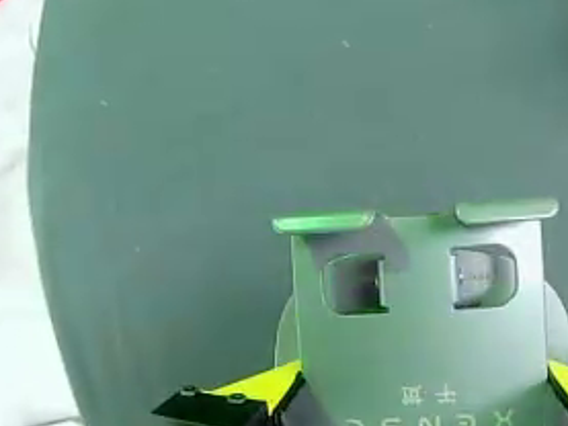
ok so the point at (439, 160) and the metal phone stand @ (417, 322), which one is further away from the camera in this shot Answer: The point at (439, 160)
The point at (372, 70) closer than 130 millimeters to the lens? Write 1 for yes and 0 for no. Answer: 0
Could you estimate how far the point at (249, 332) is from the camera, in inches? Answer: 11.3 inches
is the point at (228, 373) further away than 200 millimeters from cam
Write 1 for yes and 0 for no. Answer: 1
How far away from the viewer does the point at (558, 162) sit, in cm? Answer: 24.4 centimeters
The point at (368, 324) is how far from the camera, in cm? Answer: 9.8 centimeters
